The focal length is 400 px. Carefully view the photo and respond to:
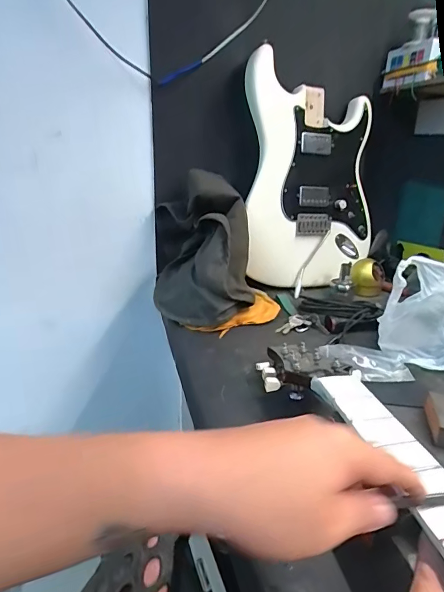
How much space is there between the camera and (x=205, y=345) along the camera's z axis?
25.67 inches

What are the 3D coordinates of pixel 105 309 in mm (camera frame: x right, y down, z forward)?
(-285, 34, 986)

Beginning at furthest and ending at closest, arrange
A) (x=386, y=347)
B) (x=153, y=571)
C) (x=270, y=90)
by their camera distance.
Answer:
1. (x=270, y=90)
2. (x=386, y=347)
3. (x=153, y=571)

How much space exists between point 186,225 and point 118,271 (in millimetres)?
206

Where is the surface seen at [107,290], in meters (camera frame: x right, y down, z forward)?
(-0.266, -0.013, 0.942)

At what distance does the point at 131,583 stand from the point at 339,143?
784 mm

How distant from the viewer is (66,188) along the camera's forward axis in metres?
0.900

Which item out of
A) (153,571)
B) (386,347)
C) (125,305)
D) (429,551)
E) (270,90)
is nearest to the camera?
(429,551)

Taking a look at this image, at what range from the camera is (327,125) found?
820 millimetres

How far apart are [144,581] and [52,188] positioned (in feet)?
2.602

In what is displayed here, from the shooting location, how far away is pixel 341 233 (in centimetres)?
86.1

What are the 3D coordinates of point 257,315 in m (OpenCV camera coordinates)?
(0.063, 0.034, 0.716)

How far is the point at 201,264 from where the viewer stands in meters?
0.691

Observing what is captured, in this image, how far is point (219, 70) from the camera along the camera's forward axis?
0.769m

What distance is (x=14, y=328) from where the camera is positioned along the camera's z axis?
1.309 meters

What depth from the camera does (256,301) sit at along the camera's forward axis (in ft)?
2.412

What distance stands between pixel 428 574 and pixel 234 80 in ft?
2.663

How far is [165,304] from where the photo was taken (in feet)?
2.389

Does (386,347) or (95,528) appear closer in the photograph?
(95,528)

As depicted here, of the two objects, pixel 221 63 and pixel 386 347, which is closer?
pixel 386 347

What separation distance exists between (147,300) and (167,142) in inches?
13.59

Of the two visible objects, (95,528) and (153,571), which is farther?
(153,571)

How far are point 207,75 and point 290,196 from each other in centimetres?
27.6
